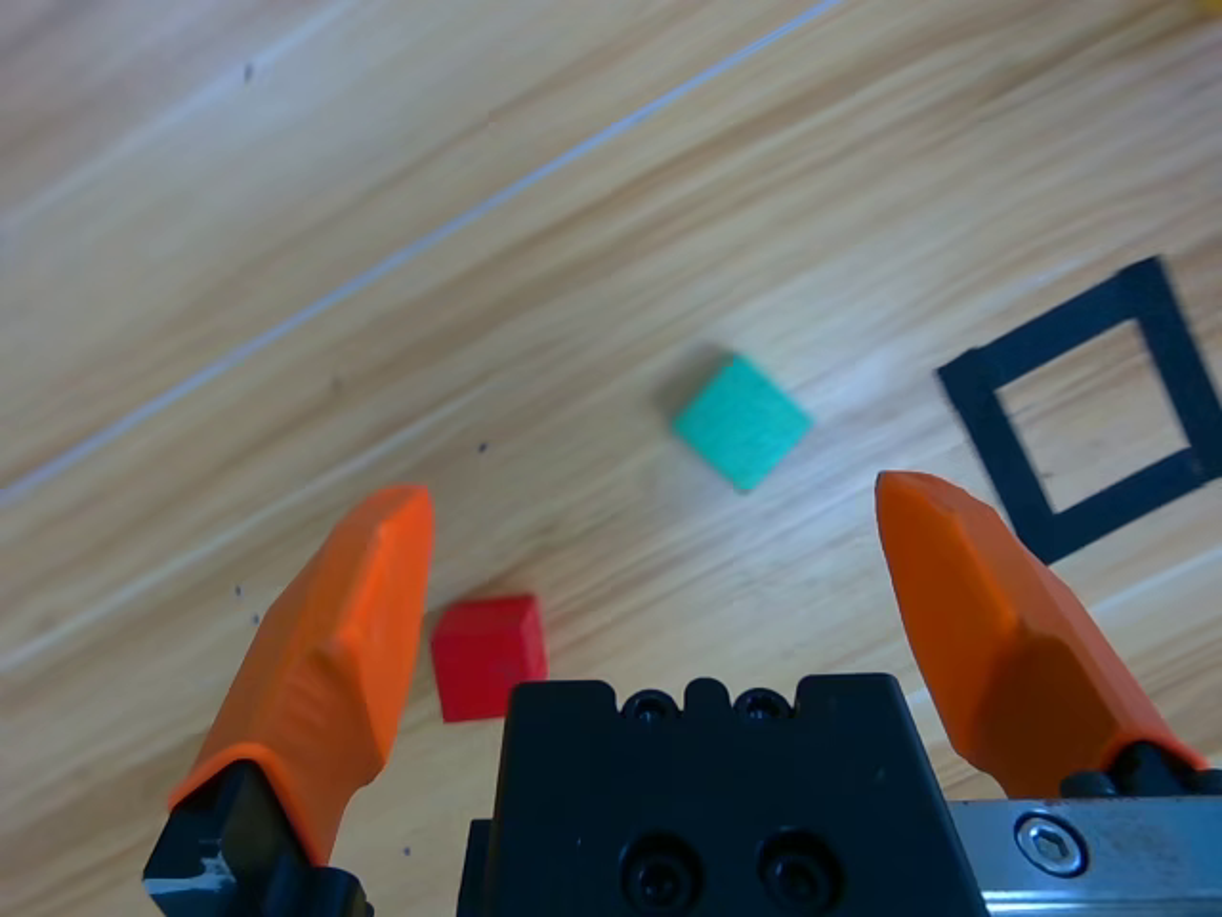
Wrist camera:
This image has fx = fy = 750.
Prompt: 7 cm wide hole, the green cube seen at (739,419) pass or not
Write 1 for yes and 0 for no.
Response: 1

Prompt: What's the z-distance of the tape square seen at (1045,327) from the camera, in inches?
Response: About 12.5 in.

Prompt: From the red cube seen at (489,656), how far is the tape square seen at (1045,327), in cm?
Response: About 27.3 cm.

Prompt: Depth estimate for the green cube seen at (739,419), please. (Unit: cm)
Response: About 28.9 cm.

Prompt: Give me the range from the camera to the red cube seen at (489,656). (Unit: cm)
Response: About 31.0 cm.

